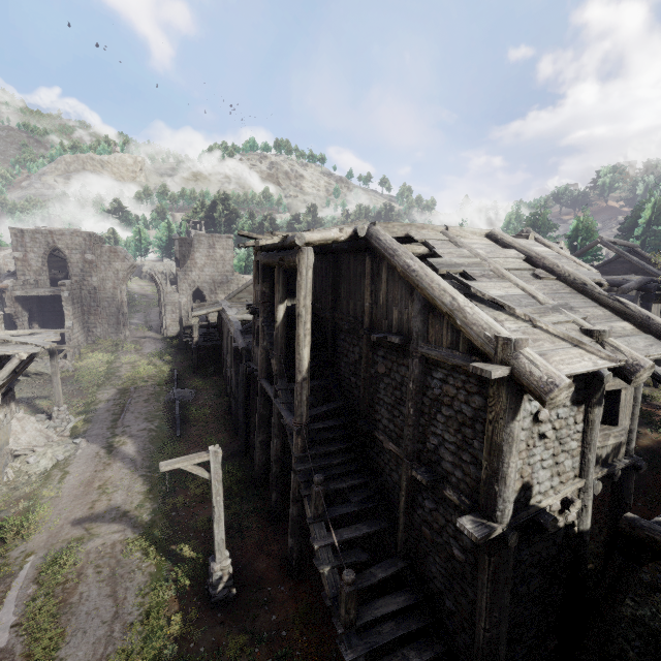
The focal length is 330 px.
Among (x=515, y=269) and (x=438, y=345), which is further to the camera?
(x=515, y=269)

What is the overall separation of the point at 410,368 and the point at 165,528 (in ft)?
36.3

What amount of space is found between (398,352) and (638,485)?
10942 millimetres

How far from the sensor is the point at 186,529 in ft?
40.8

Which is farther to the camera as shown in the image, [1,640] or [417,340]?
[1,640]

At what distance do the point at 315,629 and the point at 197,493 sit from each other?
7.37 m

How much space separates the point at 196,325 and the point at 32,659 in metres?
20.2

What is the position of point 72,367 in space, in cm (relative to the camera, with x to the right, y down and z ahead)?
(-2108, 300, 2703)

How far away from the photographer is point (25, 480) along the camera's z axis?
575 inches

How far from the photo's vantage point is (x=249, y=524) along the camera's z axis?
1277 cm

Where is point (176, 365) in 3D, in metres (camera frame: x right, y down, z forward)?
(-13.38, 3.00, 28.64)

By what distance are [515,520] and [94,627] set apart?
440 inches

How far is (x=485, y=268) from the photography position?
8.95 metres

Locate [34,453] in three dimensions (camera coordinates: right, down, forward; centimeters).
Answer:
(-1424, 594, 1591)

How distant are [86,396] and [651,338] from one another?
28.5m

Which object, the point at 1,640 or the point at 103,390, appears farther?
the point at 103,390

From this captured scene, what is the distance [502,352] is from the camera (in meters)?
5.79

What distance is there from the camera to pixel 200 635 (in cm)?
890

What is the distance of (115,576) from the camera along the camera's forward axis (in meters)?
10.4

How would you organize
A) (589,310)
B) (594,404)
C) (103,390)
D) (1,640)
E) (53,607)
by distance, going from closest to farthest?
(594,404) → (589,310) → (1,640) → (53,607) → (103,390)

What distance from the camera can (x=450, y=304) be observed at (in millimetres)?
6922

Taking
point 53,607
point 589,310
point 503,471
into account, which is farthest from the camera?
point 53,607

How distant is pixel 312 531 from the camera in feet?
28.8
